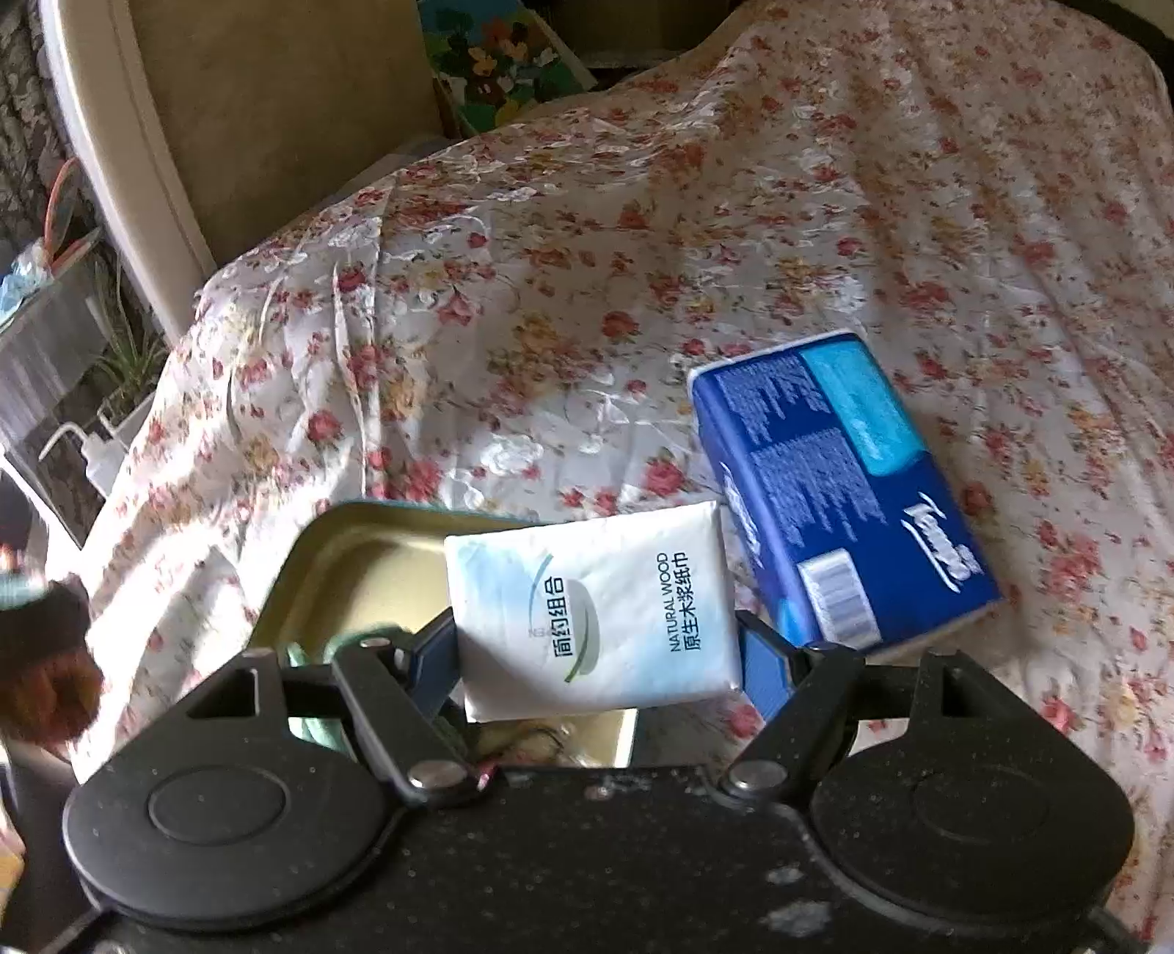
<question>If my eyes are on the white tissue pack at pixel x=605, y=614 and I'm where the camera is, should I glance right or left to spot the blue tissue pack at pixel x=862, y=551?</question>
<answer>right</answer>
<question>If the camera image were flipped horizontally, on which side of the white tissue pack at pixel x=605, y=614 would the blue tissue pack at pixel x=862, y=551 appear, left or right?</question>
<answer>left</answer>
<question>Suppose the blue tissue pack at pixel x=862, y=551 and the white tissue pack at pixel x=605, y=614 were shifted, keeping their distances from the camera, so it looked straight through both. Which would be in front, the white tissue pack at pixel x=605, y=614 or the blue tissue pack at pixel x=862, y=551?</question>
<answer>the white tissue pack</answer>
